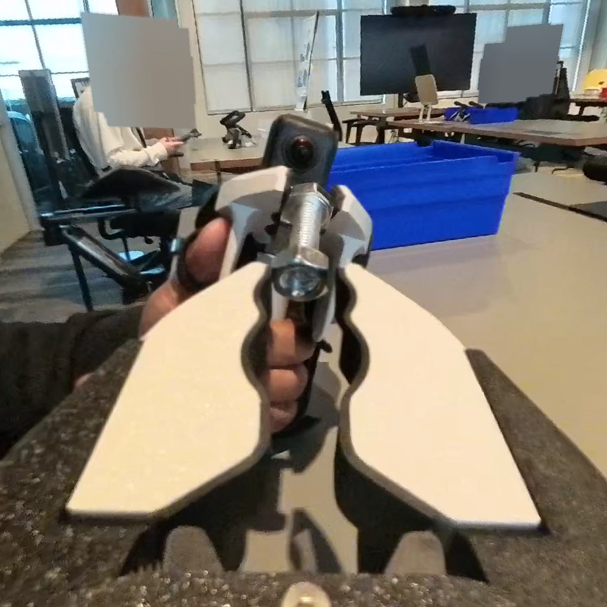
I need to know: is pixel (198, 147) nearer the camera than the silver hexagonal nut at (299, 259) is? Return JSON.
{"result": false}
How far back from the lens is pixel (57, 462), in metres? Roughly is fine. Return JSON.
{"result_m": 0.07}
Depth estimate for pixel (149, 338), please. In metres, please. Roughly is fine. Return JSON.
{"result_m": 0.09}
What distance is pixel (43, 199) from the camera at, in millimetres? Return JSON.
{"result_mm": 4218}
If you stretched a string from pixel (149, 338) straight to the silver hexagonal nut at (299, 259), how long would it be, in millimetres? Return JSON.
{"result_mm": 55}
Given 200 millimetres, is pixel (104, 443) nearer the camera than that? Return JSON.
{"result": true}
